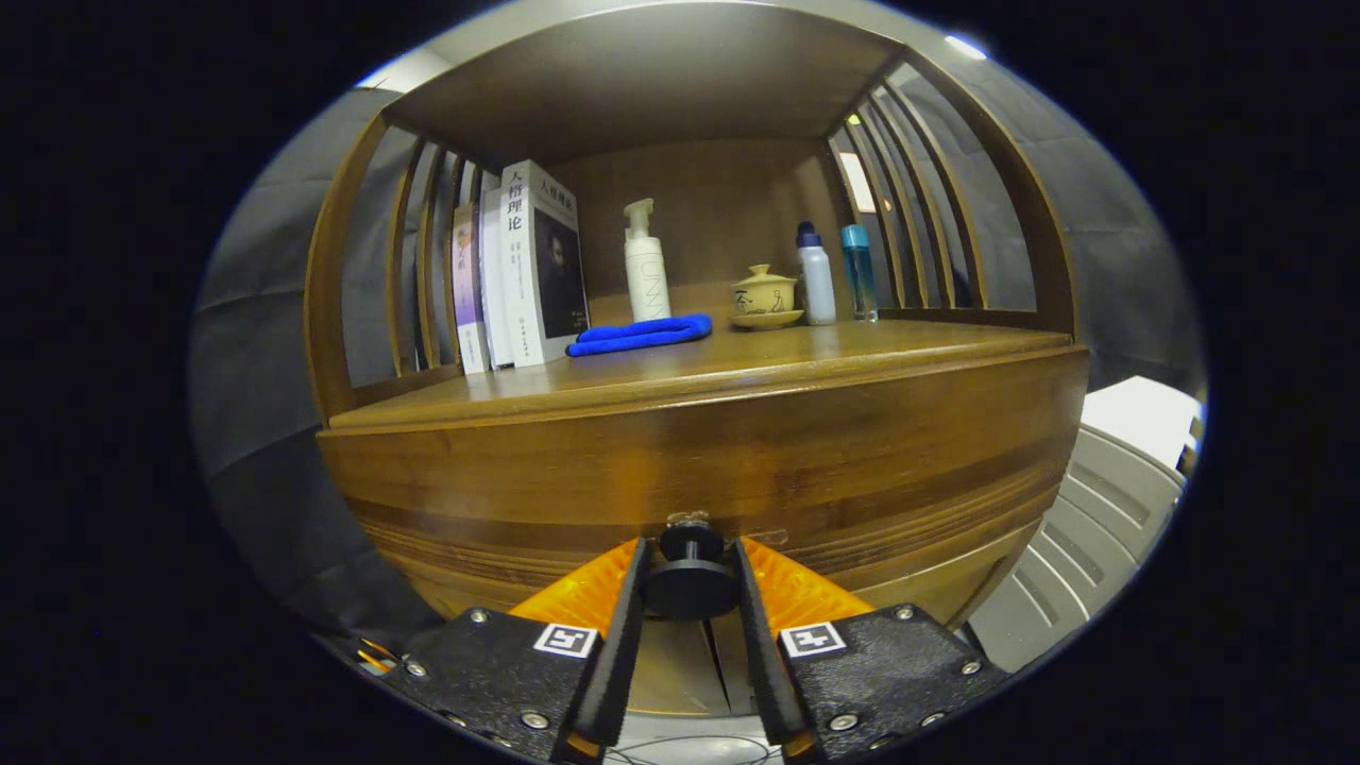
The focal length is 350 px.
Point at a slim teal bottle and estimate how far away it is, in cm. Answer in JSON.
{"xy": [859, 272], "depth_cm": 38.0}
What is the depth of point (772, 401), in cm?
13.6
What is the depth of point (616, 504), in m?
0.145
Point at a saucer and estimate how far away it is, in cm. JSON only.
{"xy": [767, 322], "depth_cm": 37.0}
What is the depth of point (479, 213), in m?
0.301
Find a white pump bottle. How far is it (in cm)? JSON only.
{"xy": [646, 266], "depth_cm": 36.7}
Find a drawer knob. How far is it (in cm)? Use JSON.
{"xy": [692, 579], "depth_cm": 10.9}
